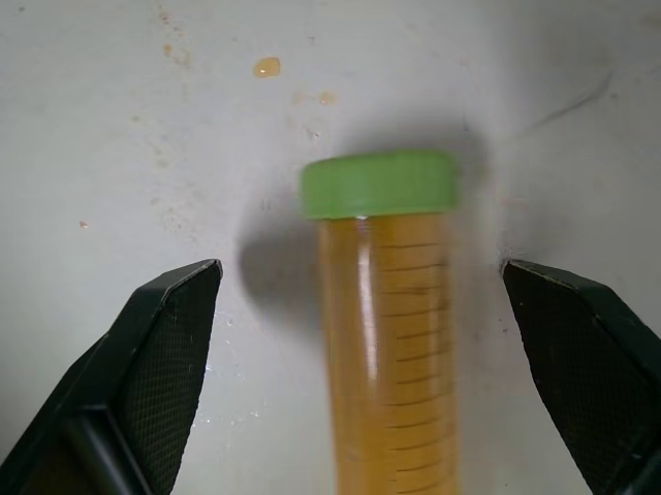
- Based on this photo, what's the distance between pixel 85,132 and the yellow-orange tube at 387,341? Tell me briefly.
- roughly 97 millimetres
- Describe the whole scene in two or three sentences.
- Two black gripper fingers with textured inner pads reach in from the left and right sides. Between them is an amber-orange tube with graduation lines and a green cap, running out of the bottom of the view. The pale surface is marked with orange-brown droplets, specks and a dark scuff.
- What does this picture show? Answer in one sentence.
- A capped tube with an amber-orange body and a green lid lies on a pale, stained surface between two black gripper fingers.
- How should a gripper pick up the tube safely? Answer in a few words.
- Grip its sides gently, keeping the cap closed.
